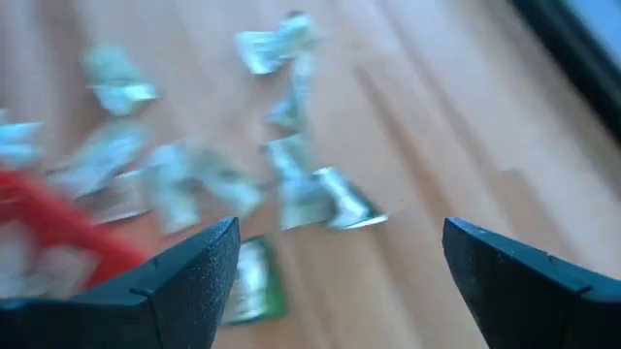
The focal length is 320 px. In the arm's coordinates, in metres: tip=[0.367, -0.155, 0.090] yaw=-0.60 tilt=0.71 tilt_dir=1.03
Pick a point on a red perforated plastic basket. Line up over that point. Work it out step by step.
Red perforated plastic basket: pixel (31, 206)
Where the gripper would land: (340, 256)
Offset right in the picture: about -0.203 m
Offset up in the picture: about 0.029 m
Picture right, in the arm's axes = (cos(yaw), sin(yaw)) = (cos(-0.60), sin(-0.60)) = (0.825, -0.565)
Picture up, in the arm's axes = (-sin(yaw), cos(yaw)) = (0.565, 0.825)
Move = offset right * picture right + offset up * picture up = -0.203 * (0.825, -0.565) + 0.029 * (0.565, 0.825) = (-0.151, 0.139) m
Target = tip + move = (0.367, -0.155) + (-0.151, 0.139) = (0.216, -0.016) m
Length of the move = sqrt((-0.151)^2 + 0.139^2) = 0.205 m
Already lined up (within 0.02 m)? 0.205 >= 0.02, so no
